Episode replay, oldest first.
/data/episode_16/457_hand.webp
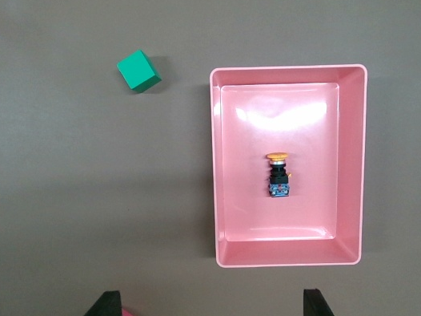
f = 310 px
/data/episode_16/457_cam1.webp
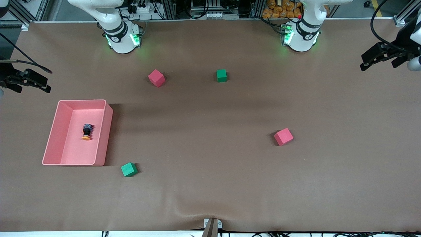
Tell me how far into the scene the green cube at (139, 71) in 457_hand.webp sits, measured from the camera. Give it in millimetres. 523
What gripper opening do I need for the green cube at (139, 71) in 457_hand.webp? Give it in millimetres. 56
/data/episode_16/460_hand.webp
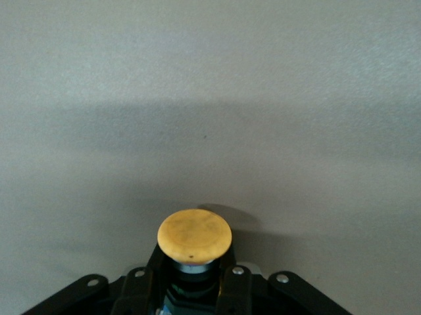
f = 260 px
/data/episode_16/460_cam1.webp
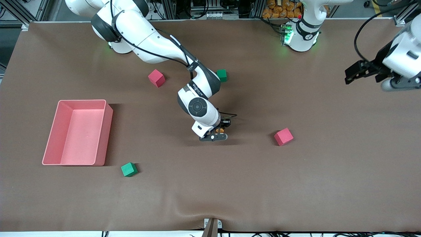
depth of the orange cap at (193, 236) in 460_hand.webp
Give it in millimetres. 129
